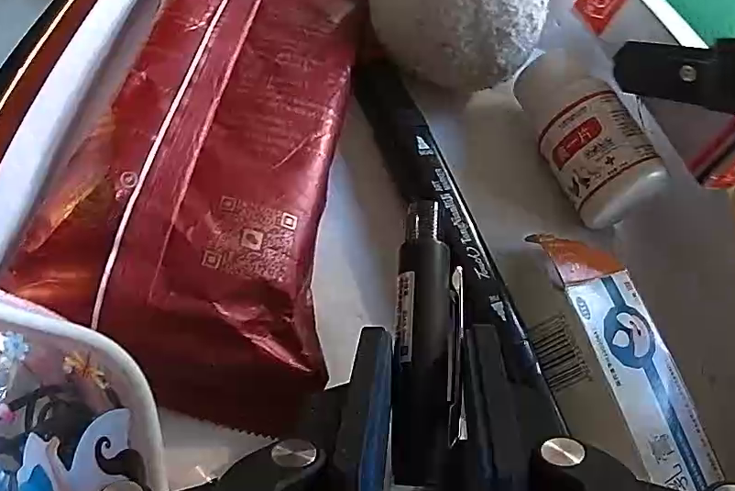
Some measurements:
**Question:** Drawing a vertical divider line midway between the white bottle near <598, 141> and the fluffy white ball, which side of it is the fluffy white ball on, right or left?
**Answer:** Left.

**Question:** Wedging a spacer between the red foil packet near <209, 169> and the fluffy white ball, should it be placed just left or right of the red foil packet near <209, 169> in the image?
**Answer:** Right.

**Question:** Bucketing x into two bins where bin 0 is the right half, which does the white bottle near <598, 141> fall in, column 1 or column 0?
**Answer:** Column 0.

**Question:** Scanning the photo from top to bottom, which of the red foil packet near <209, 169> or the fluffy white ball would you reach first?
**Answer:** The fluffy white ball.

